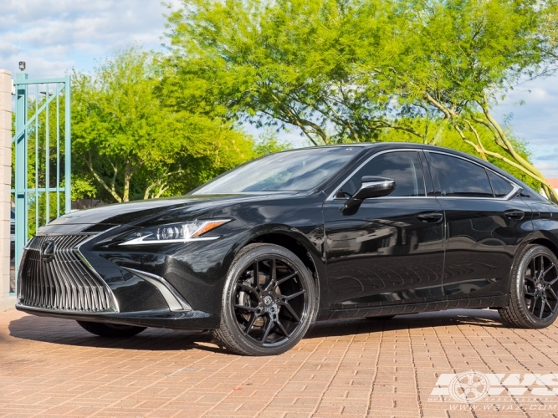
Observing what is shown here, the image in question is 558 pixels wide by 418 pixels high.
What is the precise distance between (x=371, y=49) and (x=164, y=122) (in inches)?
789

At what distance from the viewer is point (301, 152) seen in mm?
7799

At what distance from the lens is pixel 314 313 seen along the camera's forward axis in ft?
21.7

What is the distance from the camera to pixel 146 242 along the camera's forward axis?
19.9ft

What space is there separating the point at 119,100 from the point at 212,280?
4425 centimetres

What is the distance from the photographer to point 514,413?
15.0ft

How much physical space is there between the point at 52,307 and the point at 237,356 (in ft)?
4.51

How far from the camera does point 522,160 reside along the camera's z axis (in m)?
34.5

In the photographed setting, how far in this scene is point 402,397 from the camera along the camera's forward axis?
16.3 feet

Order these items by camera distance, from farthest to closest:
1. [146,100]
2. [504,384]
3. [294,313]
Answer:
[146,100]
[294,313]
[504,384]

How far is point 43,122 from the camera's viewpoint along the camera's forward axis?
33376mm

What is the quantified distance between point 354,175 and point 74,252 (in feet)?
7.41

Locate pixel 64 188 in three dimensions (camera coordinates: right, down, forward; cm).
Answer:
(-264, -25, 1118)

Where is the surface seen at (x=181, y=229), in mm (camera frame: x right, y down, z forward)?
(-656, 139, 6109)

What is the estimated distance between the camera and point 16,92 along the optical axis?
11325 mm

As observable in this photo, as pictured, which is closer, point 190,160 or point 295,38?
point 295,38

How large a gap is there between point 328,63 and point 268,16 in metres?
3.99

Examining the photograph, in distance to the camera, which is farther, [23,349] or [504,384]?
[23,349]

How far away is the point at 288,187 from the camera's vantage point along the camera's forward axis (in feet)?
23.0

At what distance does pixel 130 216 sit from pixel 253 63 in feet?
91.4

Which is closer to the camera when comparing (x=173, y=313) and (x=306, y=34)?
(x=173, y=313)

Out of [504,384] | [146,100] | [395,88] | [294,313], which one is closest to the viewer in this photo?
[504,384]

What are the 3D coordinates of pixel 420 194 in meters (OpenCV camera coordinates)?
(1.18, -0.12, 7.52)
